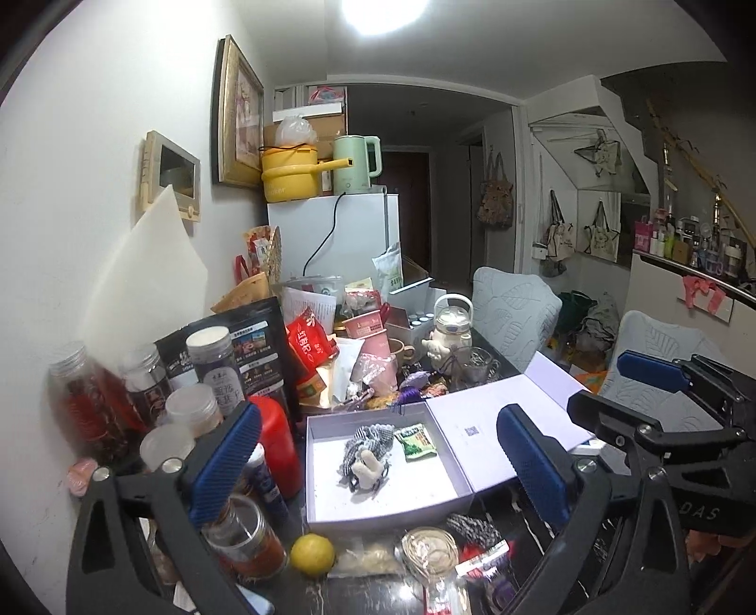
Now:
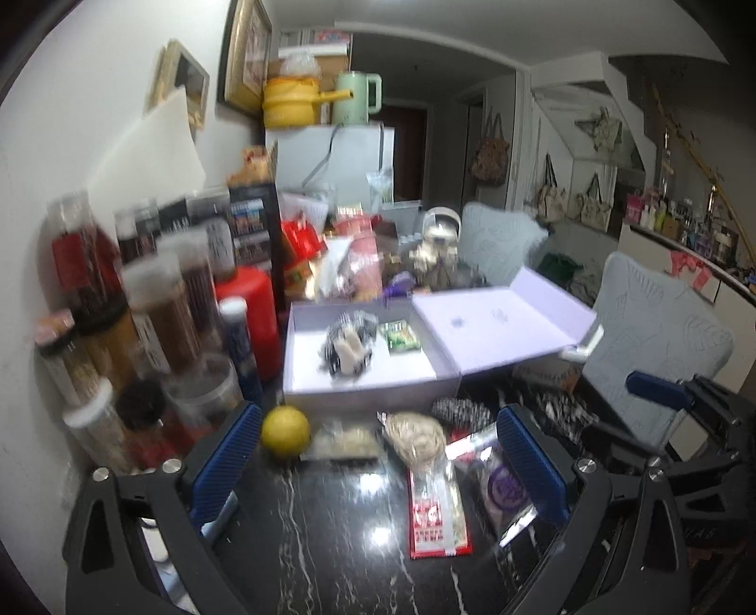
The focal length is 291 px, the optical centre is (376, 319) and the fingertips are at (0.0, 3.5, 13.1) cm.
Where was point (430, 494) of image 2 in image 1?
[443, 601]
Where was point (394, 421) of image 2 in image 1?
[411, 540]
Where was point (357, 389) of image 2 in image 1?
[376, 514]
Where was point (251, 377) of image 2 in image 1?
[275, 502]
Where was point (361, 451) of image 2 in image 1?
[381, 568]
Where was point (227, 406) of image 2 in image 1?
[259, 544]
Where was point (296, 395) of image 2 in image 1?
[319, 523]
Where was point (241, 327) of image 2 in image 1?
[262, 469]
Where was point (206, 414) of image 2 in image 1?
[242, 552]
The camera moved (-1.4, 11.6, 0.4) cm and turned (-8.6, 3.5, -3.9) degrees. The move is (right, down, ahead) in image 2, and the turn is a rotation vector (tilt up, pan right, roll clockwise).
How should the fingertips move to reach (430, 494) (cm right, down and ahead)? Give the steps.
Same point in image 1: (443, 601)
Lens distortion: too large to triangulate
Estimated depth ≈ 25.5 cm
Right of the camera ≈ 5.6 cm
Down from the camera ≈ 17.9 cm
From the fingertips = (right, down, depth) − fingertips = (5.6, 17.9, 25.5) − (0.0, 3.5, 13.1) = (5.6, 14.4, 12.4) cm
Between the fingers? no
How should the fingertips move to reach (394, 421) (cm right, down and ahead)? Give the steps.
Same point in image 1: (411, 540)
Lens distortion: too large to triangulate
Estimated depth ≈ 32.8 cm
Right of the camera ≈ 2.2 cm
Down from the camera ≈ 12.0 cm
From the fingertips = (right, down, depth) − fingertips = (2.2, 12.0, 32.8) − (0.0, 3.5, 13.1) = (2.2, 8.5, 19.7) cm
Between the fingers? no
